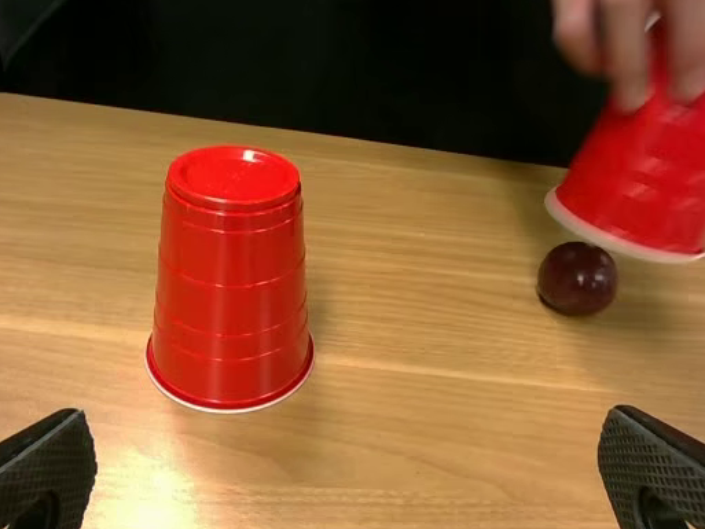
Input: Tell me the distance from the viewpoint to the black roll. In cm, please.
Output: Black roll not found.
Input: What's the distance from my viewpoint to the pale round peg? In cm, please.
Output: Not visible.
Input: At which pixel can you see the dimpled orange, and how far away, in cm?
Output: No dimpled orange in view.
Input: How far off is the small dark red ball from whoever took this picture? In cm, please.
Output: 36.0
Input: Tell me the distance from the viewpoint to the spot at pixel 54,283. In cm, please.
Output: 33.1
